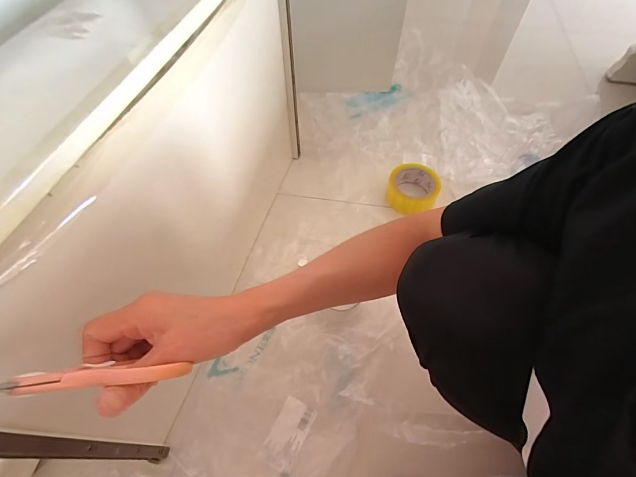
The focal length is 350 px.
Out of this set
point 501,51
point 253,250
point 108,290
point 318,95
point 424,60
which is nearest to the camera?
point 108,290

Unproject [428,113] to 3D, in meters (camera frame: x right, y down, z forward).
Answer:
(0.254, -0.286, 0.795)

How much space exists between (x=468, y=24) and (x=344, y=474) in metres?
1.255

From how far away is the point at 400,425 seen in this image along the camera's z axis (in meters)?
0.498

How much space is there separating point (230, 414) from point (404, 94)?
0.773 metres

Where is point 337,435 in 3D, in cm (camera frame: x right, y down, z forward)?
(2.8, 27.2, 47.8)

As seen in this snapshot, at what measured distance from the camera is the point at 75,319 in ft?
0.926

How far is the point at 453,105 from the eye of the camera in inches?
31.85

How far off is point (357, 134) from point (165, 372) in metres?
0.641

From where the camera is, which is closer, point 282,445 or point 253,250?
point 282,445

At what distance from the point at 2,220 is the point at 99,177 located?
74 millimetres

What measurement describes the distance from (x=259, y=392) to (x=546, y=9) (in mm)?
1456

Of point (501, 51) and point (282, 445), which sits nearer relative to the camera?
point (282, 445)

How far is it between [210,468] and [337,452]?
0.566 ft

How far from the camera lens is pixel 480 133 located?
2.593ft

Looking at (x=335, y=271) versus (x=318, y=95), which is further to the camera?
(x=318, y=95)

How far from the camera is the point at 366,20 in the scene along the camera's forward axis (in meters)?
0.818

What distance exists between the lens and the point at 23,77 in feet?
0.867

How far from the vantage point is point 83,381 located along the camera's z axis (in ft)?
0.711

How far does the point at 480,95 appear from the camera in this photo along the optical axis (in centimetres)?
83.3

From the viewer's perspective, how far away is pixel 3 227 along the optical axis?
0.665 ft

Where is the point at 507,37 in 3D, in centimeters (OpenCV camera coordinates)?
(68.8, -73.2, 126.3)

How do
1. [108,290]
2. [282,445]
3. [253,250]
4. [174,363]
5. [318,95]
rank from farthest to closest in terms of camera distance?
1. [318,95]
2. [253,250]
3. [282,445]
4. [108,290]
5. [174,363]
